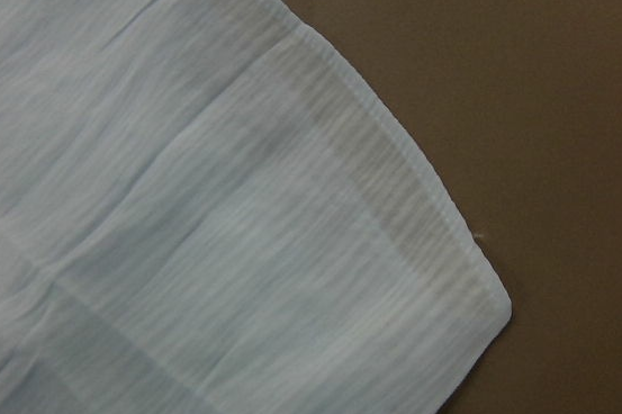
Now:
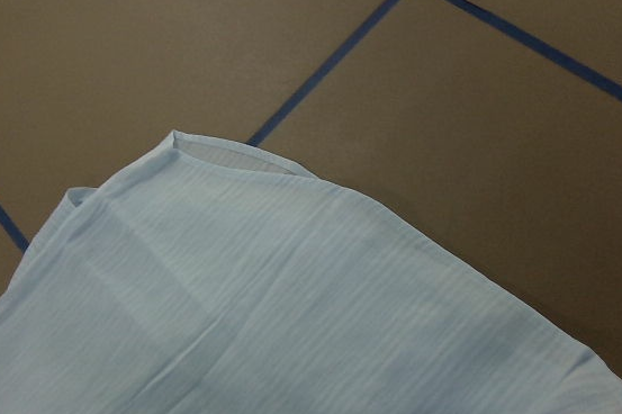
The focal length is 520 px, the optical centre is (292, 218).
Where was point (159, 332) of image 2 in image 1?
out of view
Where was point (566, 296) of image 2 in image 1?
[468, 146]
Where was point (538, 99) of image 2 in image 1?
out of view
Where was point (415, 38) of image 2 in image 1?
out of view
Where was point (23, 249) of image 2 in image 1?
out of view
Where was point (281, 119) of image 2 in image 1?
out of view
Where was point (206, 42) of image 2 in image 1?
out of view
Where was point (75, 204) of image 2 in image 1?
out of view
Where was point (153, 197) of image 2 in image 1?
out of view
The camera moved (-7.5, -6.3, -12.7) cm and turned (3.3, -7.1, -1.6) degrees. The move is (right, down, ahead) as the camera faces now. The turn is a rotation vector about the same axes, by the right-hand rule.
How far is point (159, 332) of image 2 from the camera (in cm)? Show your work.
Match in image 1: out of view, so can't triangulate
Depth ≈ 38.6 cm
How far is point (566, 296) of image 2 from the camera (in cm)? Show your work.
Match in image 1: (468, 146)
Lens distortion: small
Corrected for the turn = (468, 146) rotated by (-3.3, 7.1, 1.6) degrees = (544, 179)
Shift in y = 179 - 296 = -117 px
Pixels from centre = 179 - 218 = -39 px
Depth = (focal length · move down - pixels from centre · move ahead) / shift = (520 · (-6.3) - (-39) · (-12.7)) / (-117) = (-3276 - 495.3) / (-117) = -3771.3 / (-117) = 32.2 cm
